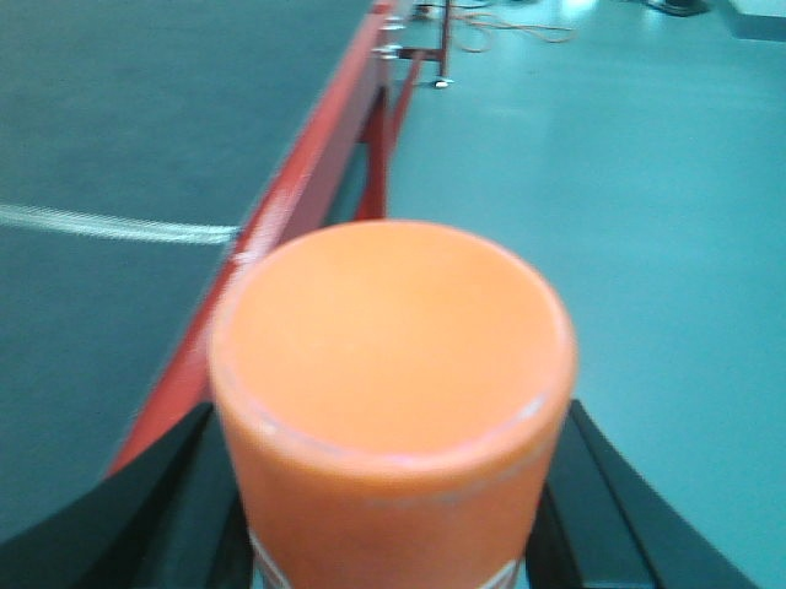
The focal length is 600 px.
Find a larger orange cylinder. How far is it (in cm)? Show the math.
Position in the image: (391, 356)
Endpoints: (215, 404), (568, 404)
Size in pixels = 568 - 215 = 353 px
True size: about 4.4 cm
Depth = focal length * true size / size in pixels = 600 * 4.4 / 353 = 7.5 cm
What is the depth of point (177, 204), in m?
0.628
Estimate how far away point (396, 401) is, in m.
0.074
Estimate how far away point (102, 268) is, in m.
0.538
